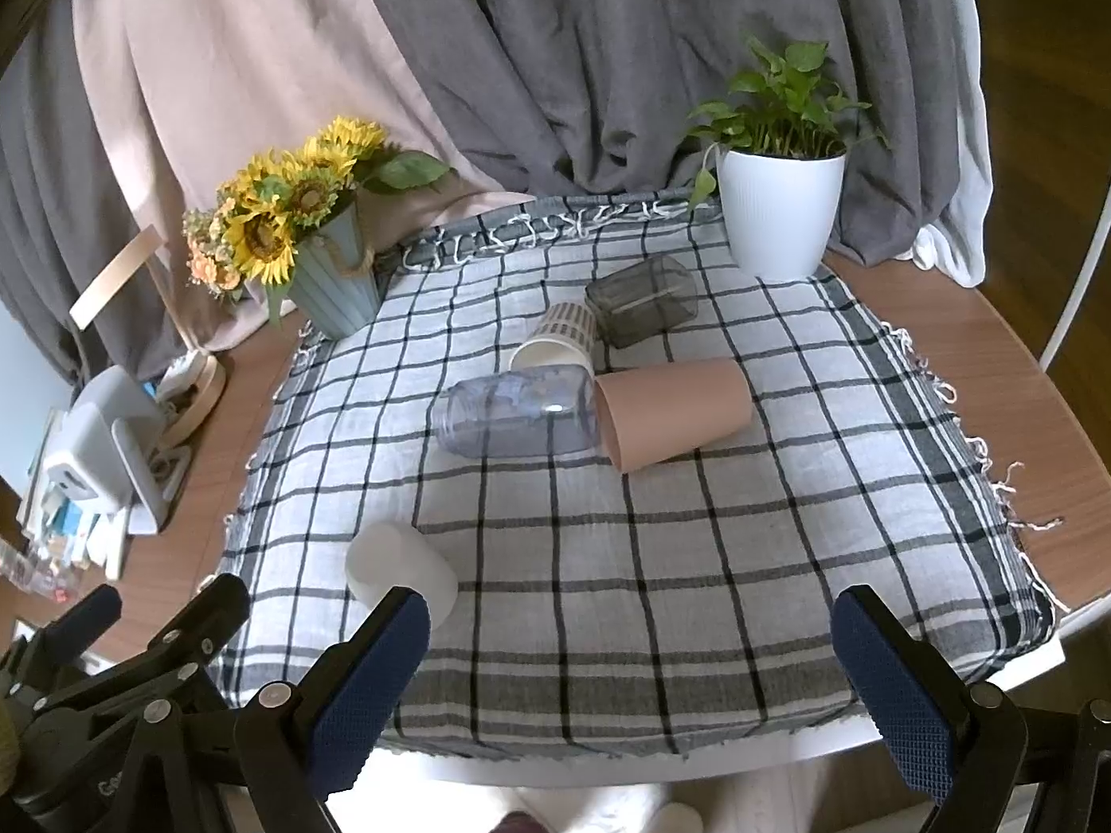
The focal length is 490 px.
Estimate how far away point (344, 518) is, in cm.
38.1
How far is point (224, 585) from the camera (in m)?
0.12
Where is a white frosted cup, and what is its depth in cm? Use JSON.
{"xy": [389, 554], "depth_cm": 28.4}
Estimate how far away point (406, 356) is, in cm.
51.1
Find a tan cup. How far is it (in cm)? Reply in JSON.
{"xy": [655, 414], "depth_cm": 33.4}
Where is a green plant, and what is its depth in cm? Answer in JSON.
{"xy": [788, 127], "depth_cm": 41.6}
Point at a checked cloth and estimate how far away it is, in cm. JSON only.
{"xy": [651, 612], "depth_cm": 30.7}
